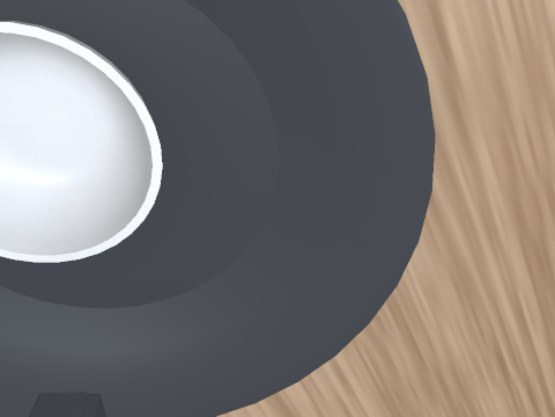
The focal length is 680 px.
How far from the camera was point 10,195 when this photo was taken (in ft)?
0.772

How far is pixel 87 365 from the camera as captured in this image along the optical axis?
28.3 centimetres

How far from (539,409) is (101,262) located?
220 mm

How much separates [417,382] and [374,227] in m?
0.109

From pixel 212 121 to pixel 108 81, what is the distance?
3.7cm

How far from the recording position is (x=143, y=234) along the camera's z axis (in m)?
0.258

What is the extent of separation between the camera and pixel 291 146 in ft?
0.778

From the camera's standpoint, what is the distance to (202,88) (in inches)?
8.90

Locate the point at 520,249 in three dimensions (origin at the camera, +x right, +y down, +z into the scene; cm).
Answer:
(9.9, 1.7, 27.2)

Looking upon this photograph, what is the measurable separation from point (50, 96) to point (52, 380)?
0.406 ft

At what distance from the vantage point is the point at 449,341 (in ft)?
0.984

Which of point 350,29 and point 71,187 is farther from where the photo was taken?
point 71,187

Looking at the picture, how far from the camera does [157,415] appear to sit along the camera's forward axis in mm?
287

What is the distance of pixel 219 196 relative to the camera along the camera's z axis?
25.0 centimetres

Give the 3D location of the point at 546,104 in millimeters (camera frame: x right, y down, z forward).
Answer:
(95, -37, 236)

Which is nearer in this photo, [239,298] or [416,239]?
[416,239]

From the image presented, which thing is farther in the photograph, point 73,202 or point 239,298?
point 239,298
